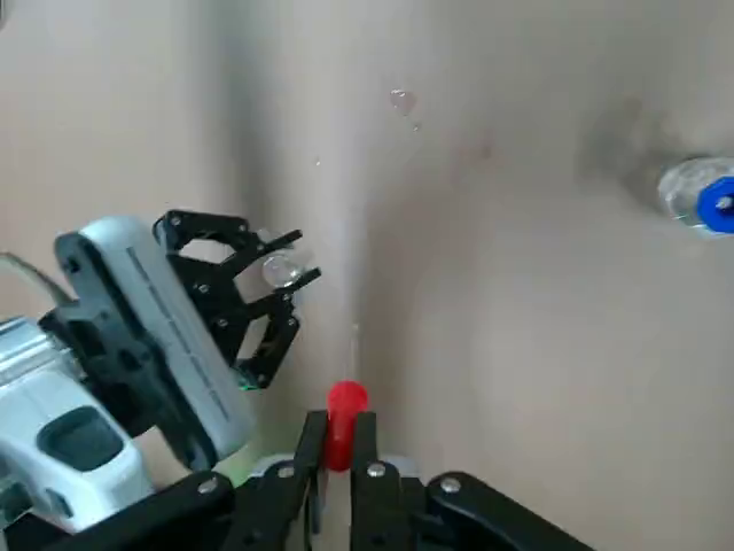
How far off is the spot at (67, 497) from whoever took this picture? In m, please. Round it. Approximately 0.19 meters.
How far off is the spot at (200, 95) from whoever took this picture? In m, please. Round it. Approximately 0.57 meters.
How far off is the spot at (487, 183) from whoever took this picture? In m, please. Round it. Approximately 0.44 meters.
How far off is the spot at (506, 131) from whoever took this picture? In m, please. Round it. Approximately 0.42 meters.
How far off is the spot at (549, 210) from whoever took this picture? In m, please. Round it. Approximately 0.42 meters.
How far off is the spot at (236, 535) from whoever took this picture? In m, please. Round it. Approximately 0.08 meters.
